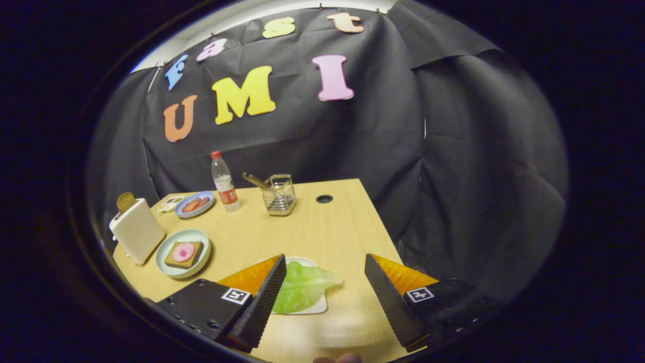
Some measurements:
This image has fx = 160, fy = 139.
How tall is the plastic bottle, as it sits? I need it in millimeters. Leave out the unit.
223
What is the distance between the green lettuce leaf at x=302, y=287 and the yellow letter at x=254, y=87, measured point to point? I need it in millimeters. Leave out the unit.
917
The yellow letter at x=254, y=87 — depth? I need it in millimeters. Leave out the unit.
614
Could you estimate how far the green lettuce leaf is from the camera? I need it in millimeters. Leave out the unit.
207
